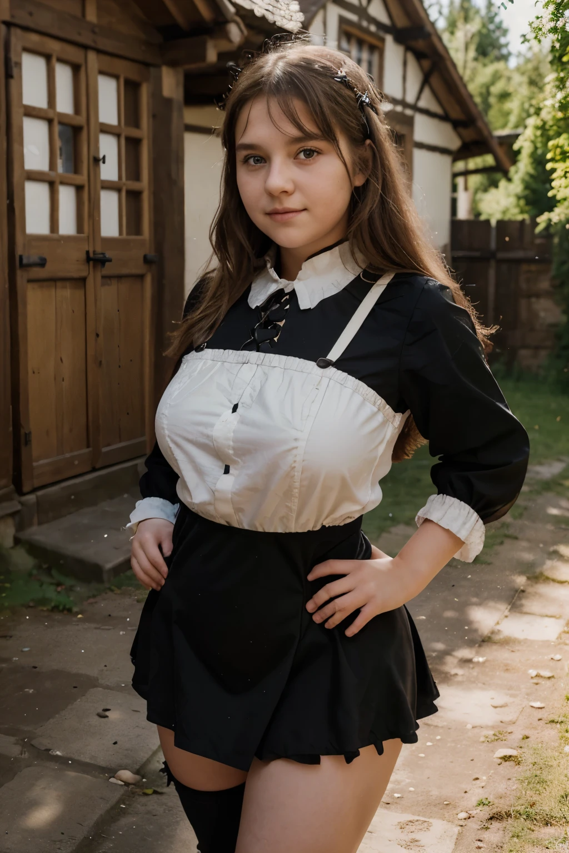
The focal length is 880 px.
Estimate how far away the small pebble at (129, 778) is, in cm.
286.4
